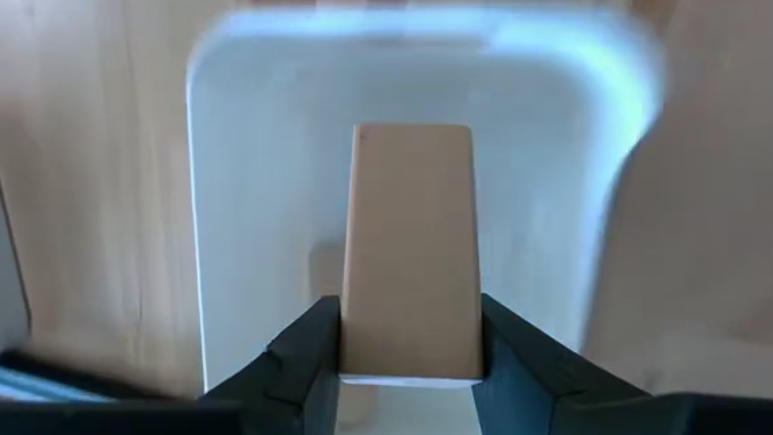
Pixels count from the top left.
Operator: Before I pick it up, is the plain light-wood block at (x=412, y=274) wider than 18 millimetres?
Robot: Yep
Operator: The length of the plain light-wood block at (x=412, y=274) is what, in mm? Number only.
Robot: 61
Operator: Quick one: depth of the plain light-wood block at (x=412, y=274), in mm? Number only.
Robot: 93
